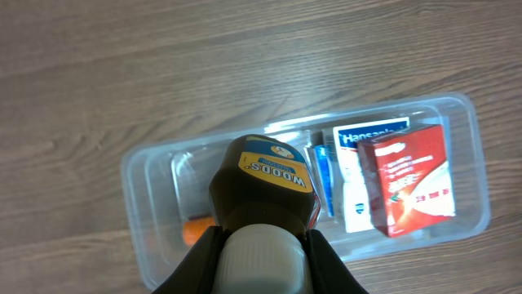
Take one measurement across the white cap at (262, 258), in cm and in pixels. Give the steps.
Physical size: about 2.5 cm
Edge pixels: (219, 258), (306, 258)
Size in the image = 306 - 219 = 87 px
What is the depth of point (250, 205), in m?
0.095
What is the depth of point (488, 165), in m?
0.339
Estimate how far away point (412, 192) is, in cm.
23.4
